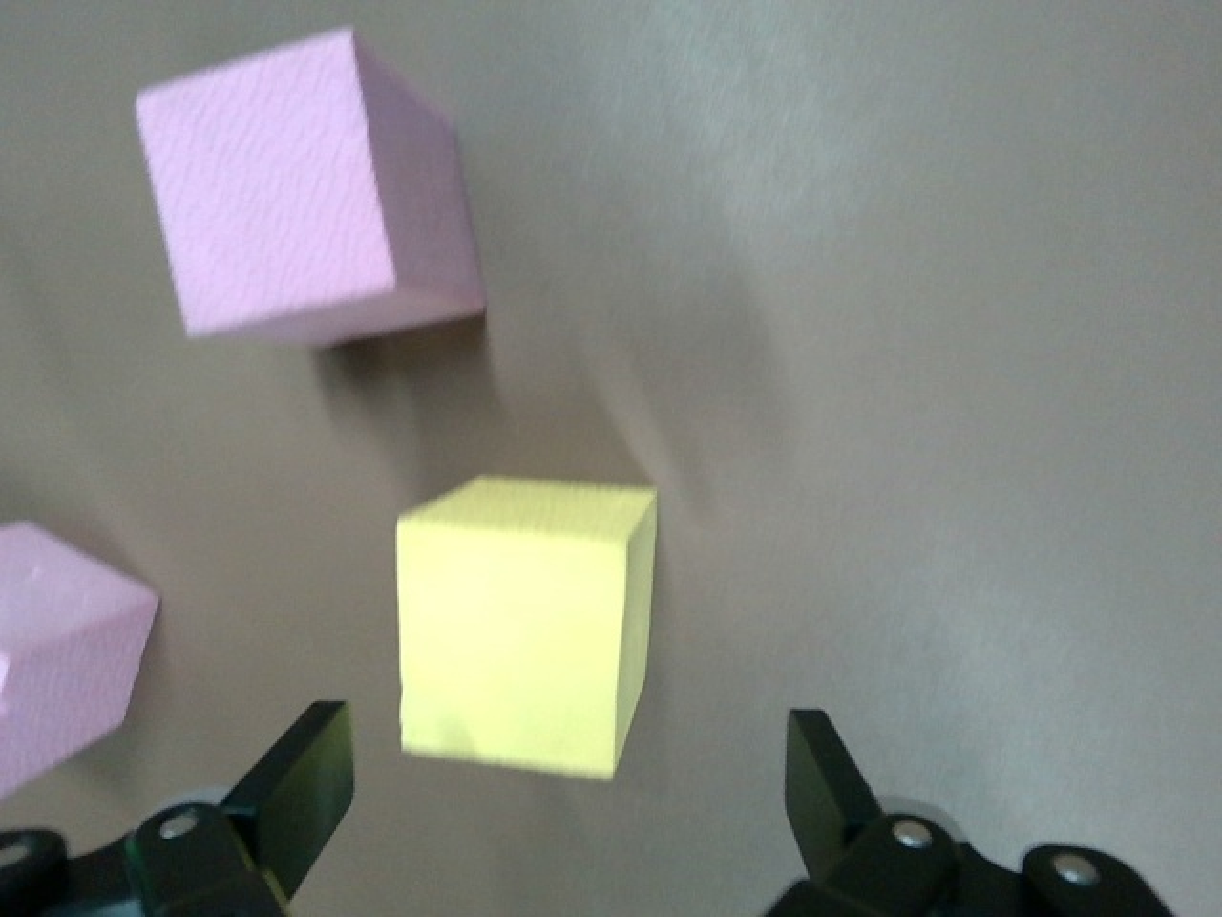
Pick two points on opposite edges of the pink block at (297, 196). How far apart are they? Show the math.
Real span: about 8.3 cm
Edges: (163, 227), (457, 160)
Span in the image = sqrt((457 - 163)^2 + (227 - 160)^2) = 302 px
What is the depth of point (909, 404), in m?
0.219
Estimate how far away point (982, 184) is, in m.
0.207
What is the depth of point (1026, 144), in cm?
20.3
